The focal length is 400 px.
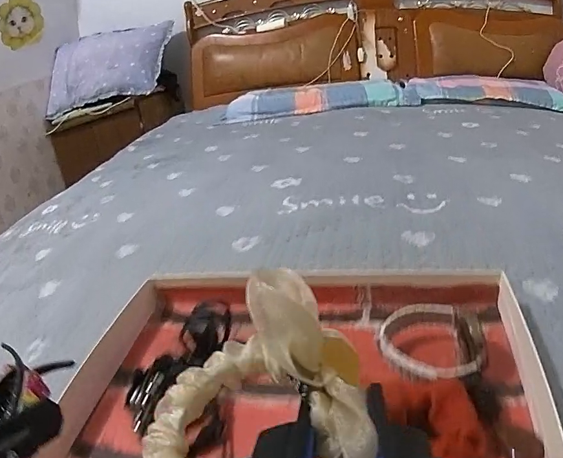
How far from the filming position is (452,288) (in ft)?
1.01

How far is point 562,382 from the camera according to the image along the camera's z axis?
214 millimetres

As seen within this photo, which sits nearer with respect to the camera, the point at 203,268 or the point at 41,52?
the point at 203,268

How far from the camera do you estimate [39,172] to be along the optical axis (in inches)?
67.54

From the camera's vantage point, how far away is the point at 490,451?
0.601 feet

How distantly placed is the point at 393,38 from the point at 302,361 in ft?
5.66

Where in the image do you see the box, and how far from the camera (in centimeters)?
[517,332], 24.4 centimeters

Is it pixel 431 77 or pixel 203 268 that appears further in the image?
pixel 431 77

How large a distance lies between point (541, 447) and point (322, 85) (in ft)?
4.85

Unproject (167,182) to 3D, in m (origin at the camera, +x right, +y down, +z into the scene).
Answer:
(-0.244, -0.104, 0.828)

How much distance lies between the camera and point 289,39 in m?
1.64

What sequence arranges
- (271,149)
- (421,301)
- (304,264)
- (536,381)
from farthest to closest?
(271,149)
(304,264)
(421,301)
(536,381)

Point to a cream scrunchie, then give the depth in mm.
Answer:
(275, 365), 119 mm

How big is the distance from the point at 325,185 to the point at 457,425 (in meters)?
0.49

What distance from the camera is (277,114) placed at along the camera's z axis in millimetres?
1317

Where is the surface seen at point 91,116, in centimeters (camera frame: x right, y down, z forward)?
(-89.3, -54.4, 166.5)

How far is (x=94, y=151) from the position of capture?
5.782 feet

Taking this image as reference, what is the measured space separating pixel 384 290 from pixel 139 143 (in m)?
1.22

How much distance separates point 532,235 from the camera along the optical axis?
15.76 inches
